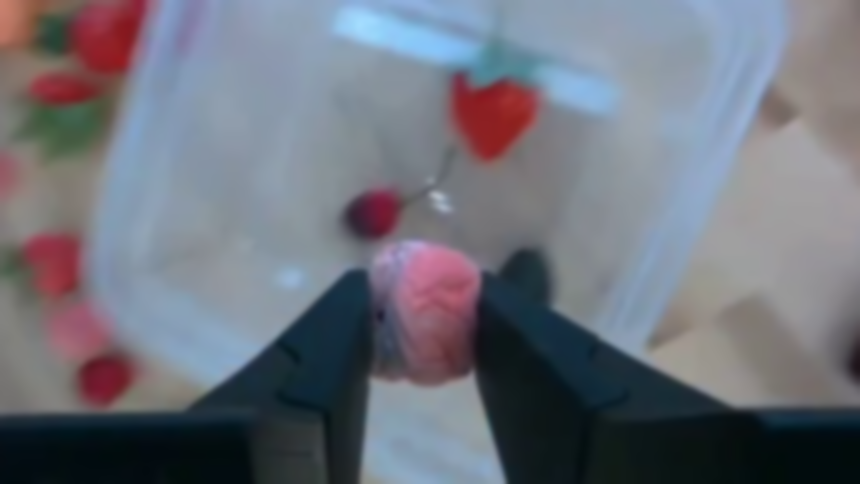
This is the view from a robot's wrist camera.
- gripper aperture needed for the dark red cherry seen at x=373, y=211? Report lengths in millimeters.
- 24 millimetres
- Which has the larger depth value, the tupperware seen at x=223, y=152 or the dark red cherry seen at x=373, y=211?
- The tupperware
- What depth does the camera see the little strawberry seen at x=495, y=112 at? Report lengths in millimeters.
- 202 millimetres
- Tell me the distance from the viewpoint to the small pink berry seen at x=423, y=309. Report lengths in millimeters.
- 87 millimetres
